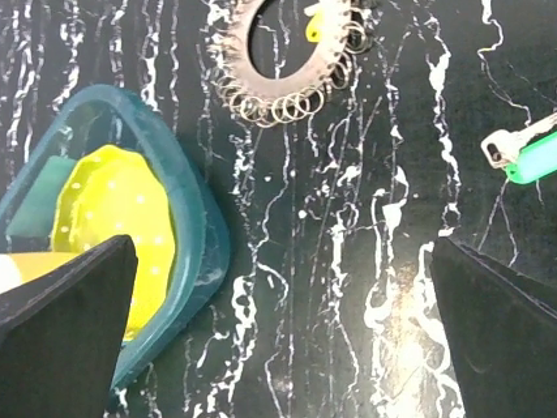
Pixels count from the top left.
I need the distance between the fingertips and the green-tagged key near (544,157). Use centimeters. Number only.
24.3
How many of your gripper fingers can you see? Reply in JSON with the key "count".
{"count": 2}
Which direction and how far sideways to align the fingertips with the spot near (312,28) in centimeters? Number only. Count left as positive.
-2.4
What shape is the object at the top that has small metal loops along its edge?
It is ring-shaped, with an open middle.
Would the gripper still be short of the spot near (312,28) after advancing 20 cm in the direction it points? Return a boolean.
True
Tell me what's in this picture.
A black marble-patterned surface holds a teal container with yellow and green items inside, a ring edged with small metal loops, a small yellow object and a metal piece with a green tag, with two dark gripper fingers in the foreground.
